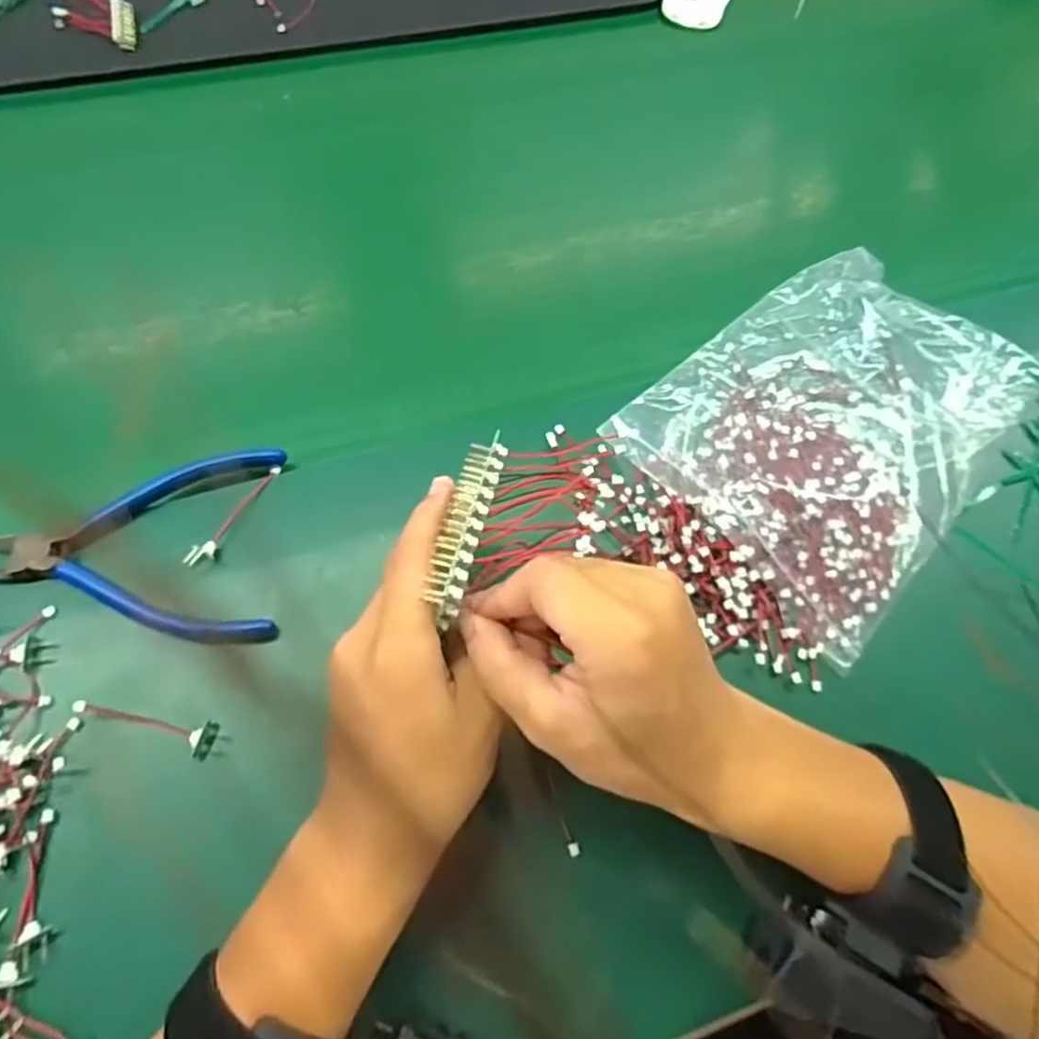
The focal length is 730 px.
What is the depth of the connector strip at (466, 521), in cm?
29.5
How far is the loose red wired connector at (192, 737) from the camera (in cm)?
33.4
